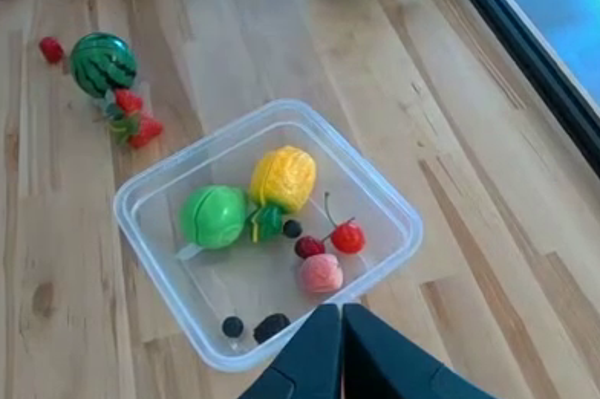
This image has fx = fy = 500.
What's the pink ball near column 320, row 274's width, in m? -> 0.031m
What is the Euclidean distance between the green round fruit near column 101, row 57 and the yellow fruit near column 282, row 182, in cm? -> 21.3cm
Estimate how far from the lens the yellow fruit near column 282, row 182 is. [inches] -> 15.4in
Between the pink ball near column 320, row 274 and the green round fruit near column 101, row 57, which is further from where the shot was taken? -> The green round fruit
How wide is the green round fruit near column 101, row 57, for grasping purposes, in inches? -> 2.2in
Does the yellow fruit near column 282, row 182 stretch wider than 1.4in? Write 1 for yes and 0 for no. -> 1
